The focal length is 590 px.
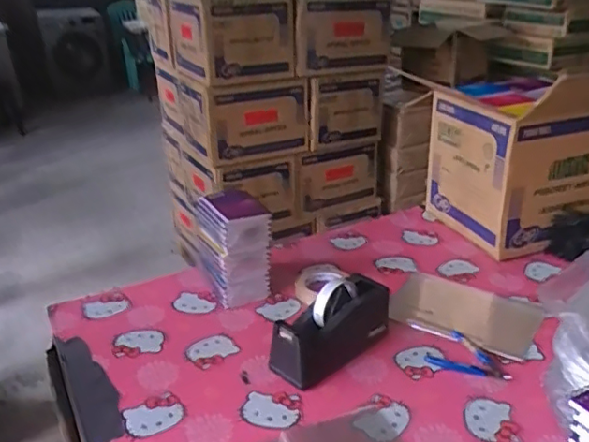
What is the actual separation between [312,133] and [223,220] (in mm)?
1644

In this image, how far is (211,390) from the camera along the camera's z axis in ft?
2.88

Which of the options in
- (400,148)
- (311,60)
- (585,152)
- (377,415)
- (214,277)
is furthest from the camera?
(400,148)

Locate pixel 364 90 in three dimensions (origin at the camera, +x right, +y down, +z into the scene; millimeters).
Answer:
(328, -609, 2720)

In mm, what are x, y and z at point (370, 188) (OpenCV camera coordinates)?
(385, -164, 2958)

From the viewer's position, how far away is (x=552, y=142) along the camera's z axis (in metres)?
1.15

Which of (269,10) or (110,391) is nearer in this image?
(110,391)

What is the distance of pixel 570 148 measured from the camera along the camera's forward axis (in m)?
1.18

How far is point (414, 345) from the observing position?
37.64 inches

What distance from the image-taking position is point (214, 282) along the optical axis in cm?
108.0

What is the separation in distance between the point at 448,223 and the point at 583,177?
34.1cm

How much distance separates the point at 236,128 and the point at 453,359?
1654mm

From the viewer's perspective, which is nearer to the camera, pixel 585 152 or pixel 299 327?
pixel 299 327

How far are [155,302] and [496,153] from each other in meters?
0.73

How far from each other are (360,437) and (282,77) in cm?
175.5

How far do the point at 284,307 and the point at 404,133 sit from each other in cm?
183.4

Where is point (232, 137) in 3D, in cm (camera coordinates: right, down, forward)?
(-24.9, -33.9, 238.2)

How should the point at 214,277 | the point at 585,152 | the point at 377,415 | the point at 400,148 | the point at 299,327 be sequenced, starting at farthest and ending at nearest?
the point at 400,148 > the point at 585,152 > the point at 214,277 > the point at 299,327 > the point at 377,415

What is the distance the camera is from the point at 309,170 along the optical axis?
259.8cm

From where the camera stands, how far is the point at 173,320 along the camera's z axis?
1067 millimetres

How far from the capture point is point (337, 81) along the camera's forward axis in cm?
259.3

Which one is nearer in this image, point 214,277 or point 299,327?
point 299,327

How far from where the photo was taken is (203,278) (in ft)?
3.66
